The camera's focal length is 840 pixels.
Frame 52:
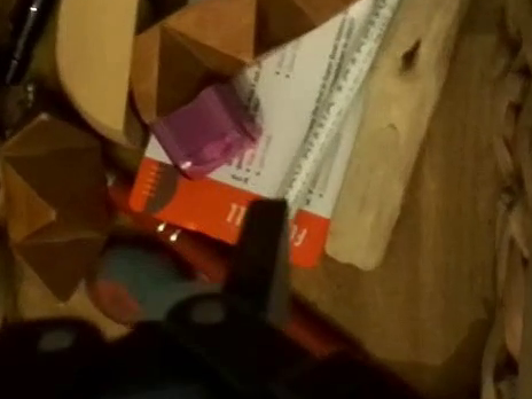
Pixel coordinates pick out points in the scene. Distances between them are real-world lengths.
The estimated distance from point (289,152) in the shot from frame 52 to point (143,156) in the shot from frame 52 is 4.6 cm.
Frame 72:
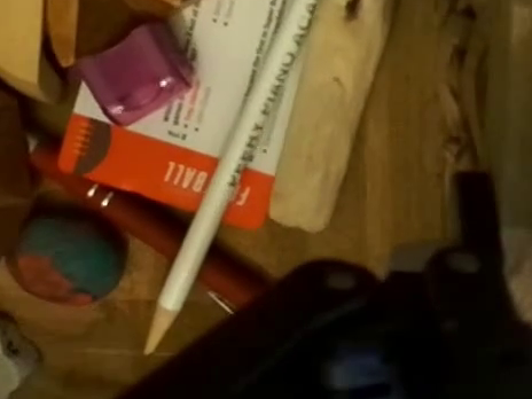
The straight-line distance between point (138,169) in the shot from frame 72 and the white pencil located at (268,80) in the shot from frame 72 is 4.7 cm.
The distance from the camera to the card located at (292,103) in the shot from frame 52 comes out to 26.0 cm.
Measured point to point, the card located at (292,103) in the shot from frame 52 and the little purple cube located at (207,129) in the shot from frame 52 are 2.8 cm apart.
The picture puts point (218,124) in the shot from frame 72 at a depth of 24.3 cm.
